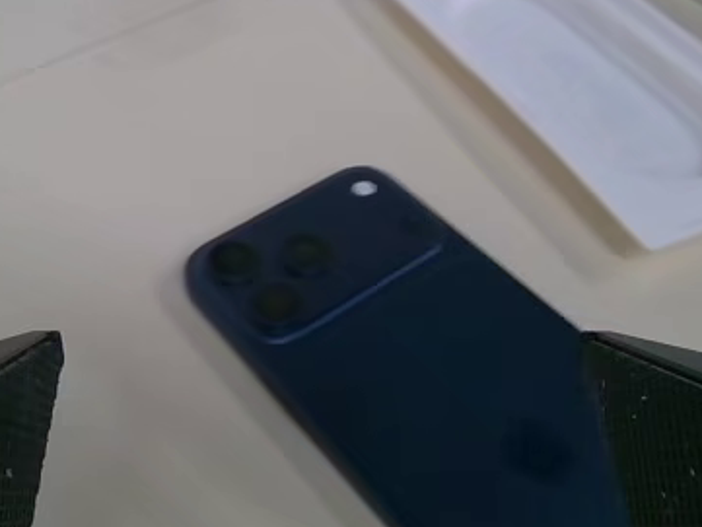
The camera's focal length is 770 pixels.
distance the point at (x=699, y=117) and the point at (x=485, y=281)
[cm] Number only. 11.0
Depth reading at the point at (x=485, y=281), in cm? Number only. 21.0
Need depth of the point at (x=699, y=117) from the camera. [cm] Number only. 26.7
